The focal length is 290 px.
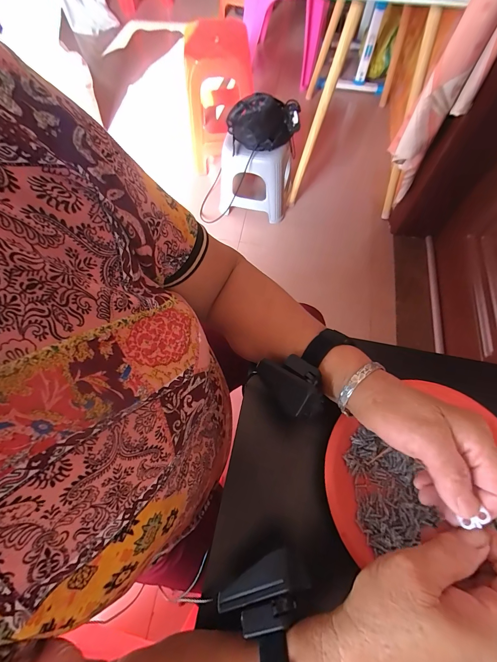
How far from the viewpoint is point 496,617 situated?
163mm

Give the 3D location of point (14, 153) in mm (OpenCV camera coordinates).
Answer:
(-125, -95, 158)

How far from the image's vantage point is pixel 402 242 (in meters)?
1.442

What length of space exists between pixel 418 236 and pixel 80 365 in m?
1.575

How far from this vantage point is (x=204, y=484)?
0.341 m

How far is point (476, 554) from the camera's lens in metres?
0.191

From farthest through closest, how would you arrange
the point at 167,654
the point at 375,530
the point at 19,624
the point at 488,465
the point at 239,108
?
the point at 239,108 > the point at 375,530 > the point at 167,654 > the point at 488,465 > the point at 19,624

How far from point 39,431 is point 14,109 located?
0.578 ft

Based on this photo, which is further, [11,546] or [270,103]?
[270,103]

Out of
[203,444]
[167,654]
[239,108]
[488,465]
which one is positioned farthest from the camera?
[239,108]

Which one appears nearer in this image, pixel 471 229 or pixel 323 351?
pixel 323 351

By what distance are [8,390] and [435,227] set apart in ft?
5.170

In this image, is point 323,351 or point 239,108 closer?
point 323,351

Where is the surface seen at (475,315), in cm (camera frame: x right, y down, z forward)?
(81.6, -5.5, 106.1)

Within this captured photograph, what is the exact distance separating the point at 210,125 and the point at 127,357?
1.920 metres

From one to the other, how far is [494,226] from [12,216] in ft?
4.196

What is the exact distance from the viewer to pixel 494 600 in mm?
172

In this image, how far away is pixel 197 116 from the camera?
1.321m

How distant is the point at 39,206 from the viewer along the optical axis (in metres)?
0.168

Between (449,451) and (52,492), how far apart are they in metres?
0.245

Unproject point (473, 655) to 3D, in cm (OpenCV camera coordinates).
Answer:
(11.9, 17.2, 15.6)

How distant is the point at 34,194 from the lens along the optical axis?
16.5 cm

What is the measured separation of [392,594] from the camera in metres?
0.179
